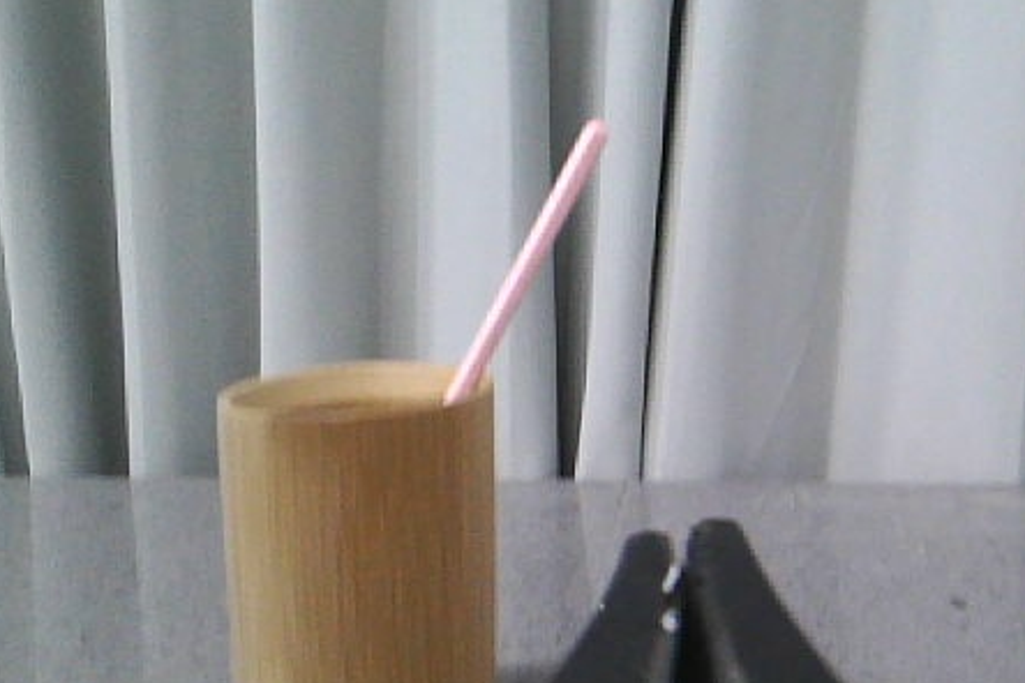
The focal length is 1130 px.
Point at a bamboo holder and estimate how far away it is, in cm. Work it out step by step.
Position in the image: (356, 478)
Endpoints: (229, 608), (492, 596)
Apparent size = sqrt((492 - 229)^2 + (608 - 596)^2) = 263 px
Physical size ≈ 7.7 cm
Depth = focal length * physical size / apparent size = 1130 * 7.7 / 263 = 33.1 cm
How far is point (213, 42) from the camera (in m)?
0.716
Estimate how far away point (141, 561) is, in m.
0.570
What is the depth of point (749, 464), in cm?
72.8
